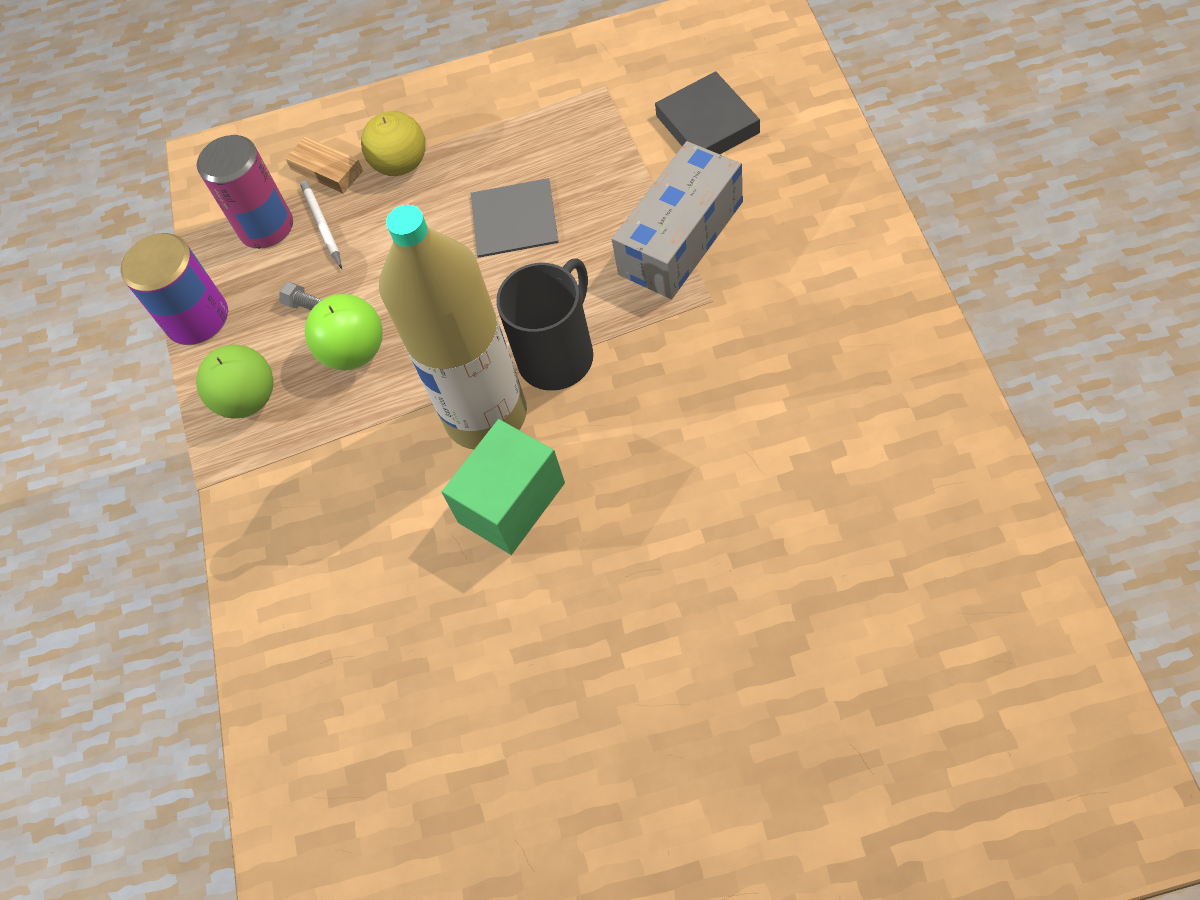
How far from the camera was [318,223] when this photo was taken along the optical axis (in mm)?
1365

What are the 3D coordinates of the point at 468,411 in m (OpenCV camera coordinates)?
(-0.125, -0.037, 1.140)

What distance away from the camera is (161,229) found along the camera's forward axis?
2.514 metres

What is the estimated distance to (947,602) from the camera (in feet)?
3.530

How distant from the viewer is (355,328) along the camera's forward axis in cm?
121.9

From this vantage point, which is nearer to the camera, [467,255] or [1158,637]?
[467,255]

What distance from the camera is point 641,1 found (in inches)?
104.67

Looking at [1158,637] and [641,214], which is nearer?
[641,214]

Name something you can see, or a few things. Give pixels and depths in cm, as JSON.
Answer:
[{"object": "box", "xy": [678, 219], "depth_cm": 123.5}, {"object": "bottle", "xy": [449, 328], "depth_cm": 102.2}]

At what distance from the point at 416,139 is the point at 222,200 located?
0.225 m

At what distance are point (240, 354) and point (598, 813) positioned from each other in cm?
58.2

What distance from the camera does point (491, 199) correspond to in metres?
1.357

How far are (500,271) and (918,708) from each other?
633mm

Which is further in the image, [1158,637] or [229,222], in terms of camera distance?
[1158,637]

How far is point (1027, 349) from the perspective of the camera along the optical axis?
2127mm

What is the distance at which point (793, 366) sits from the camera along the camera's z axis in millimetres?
1211

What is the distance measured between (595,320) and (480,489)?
25.8 cm

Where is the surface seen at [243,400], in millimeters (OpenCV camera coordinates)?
(-362, -50, 1215)
